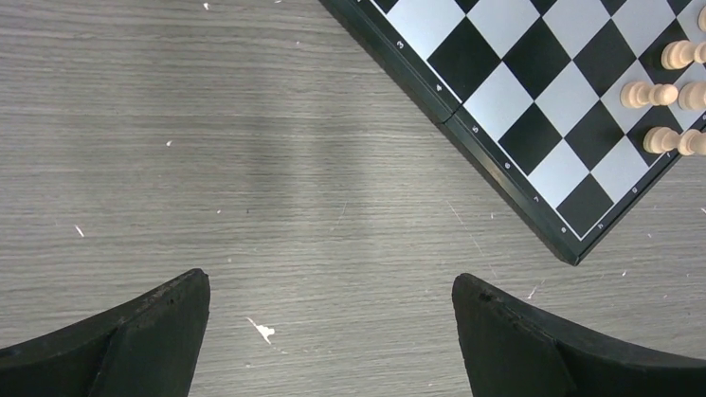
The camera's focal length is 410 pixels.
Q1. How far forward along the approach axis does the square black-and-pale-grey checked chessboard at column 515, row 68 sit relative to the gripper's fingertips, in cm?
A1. 13.5

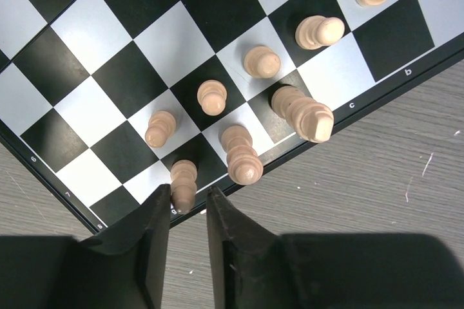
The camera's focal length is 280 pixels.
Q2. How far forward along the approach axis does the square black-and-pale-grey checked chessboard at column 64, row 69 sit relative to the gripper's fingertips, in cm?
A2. 5.6

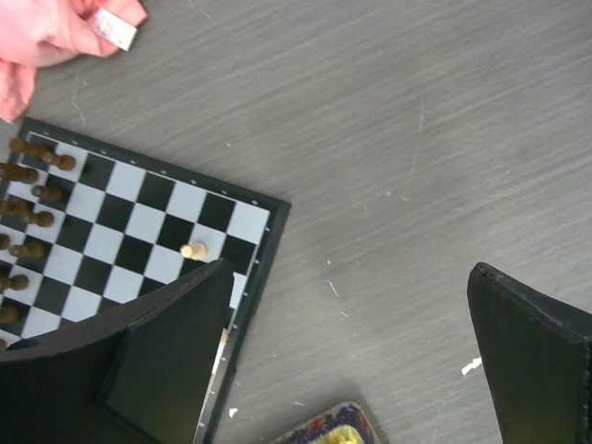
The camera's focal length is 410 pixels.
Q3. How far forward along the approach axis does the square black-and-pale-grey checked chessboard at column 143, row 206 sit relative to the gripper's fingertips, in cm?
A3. 18.0

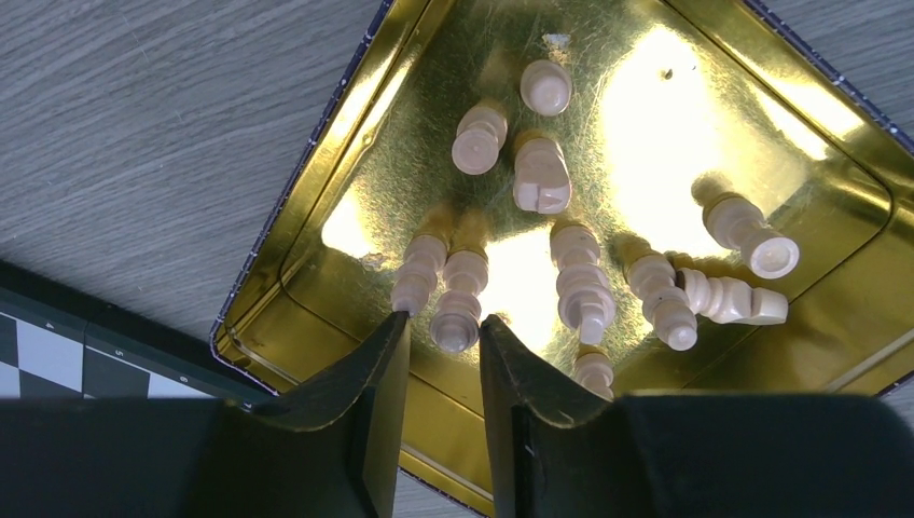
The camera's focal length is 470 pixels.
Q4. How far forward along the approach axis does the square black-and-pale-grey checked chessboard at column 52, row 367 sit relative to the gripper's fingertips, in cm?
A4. 2.4

